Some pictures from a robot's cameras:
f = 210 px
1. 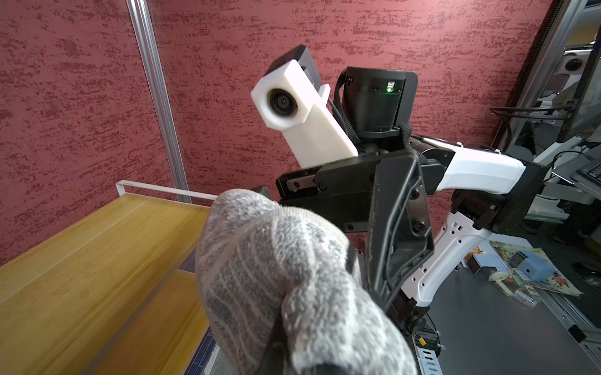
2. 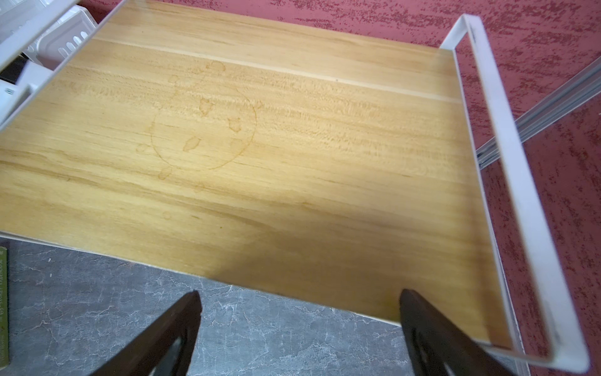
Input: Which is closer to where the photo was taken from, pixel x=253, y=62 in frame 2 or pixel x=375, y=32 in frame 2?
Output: Pixel x=253, y=62 in frame 2.
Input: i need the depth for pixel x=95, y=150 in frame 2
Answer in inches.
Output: 5.0 inches.
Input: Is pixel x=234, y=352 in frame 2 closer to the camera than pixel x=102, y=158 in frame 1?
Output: Yes.
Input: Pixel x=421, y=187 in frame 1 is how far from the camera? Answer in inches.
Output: 4.9 inches.
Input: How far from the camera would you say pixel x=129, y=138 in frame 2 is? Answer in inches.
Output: 5.1 inches.
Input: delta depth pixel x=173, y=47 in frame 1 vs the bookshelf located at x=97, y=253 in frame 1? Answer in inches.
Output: 13.7 inches.
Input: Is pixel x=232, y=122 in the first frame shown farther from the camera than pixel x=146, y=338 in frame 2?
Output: Yes.
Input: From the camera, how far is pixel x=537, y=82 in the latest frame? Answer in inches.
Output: 15.5 inches.
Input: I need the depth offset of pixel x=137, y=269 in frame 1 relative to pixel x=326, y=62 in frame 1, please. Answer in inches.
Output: -12.4 inches.
